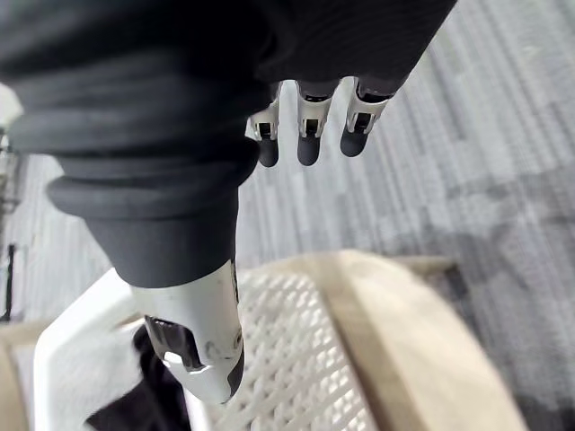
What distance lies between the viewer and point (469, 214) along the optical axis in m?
0.49

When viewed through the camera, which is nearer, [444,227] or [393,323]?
[393,323]

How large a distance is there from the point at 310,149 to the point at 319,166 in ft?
1.90

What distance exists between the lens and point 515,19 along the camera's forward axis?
1.569 ft

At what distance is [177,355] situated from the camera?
6.8 cm

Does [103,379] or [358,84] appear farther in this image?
[103,379]

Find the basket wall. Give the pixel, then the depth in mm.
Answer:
[287, 360], 175 mm

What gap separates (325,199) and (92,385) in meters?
0.57

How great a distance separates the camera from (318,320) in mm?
203

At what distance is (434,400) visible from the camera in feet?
0.52

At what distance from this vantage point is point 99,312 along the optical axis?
19.2 cm

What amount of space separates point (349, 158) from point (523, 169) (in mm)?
326

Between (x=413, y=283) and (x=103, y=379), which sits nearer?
(x=413, y=283)

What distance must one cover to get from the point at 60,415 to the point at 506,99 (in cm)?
75.7

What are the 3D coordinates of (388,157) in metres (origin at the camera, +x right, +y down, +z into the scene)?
(0.241, -0.152, 0.597)

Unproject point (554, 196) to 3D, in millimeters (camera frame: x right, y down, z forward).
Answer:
(439, -49, 426)

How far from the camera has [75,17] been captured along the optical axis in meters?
0.03

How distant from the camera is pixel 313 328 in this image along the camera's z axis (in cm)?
19.9
